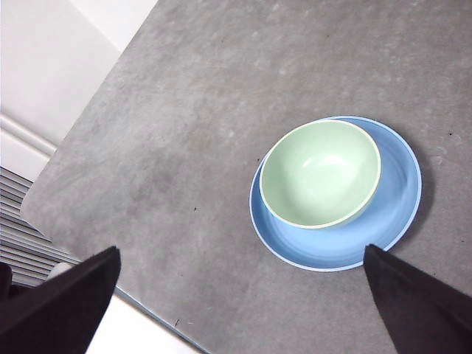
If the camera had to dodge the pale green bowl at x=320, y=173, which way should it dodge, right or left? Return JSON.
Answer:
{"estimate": "left"}
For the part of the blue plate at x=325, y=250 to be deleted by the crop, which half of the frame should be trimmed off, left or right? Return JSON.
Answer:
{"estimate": "right"}
